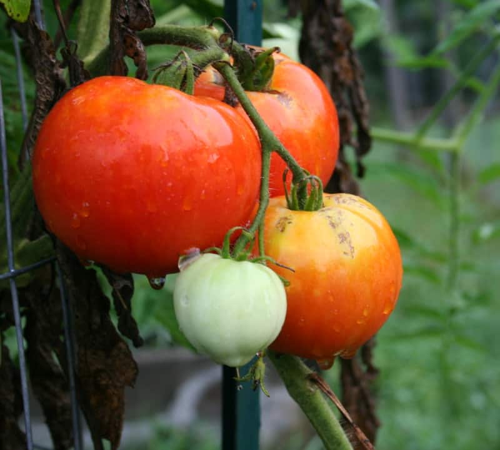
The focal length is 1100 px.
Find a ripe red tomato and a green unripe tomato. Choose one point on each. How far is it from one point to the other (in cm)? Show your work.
Ripe red tomato: pixel (143, 173), depth ≈ 39.5 cm
Green unripe tomato: pixel (229, 307), depth ≈ 38.6 cm
Gap across the image ≈ 5.7 cm
Depth gap = 39.5 − 38.6 = 0.9 cm
Total distance = √(gap across the image² + depth gap²) = √(5.7² + 0.9²) = 5.8 cm
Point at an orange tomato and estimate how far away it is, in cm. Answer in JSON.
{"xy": [333, 274], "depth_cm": 43.1}
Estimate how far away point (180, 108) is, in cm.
40.2
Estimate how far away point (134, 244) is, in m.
0.40
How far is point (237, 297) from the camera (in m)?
0.39
